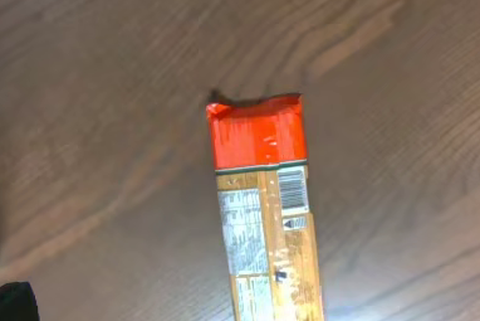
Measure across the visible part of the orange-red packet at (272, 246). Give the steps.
True span ≈ 8.6 cm
Edge pixels: (227, 252), (316, 242)
Span in the image = sqrt((316 - 227)^2 + (252 - 242)^2) = 90 px
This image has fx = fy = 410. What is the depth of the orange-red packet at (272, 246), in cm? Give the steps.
Distance = focal length * true span / span in the image = 410 * 8.6 / 90 = 39.2 cm
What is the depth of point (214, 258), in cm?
41.9
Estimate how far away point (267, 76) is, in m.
0.410
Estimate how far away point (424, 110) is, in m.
0.405
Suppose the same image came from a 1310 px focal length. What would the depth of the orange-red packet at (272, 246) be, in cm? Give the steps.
Distance = focal length * true span / span in the image = 1310 * 8.6 / 90 = 125.2 cm
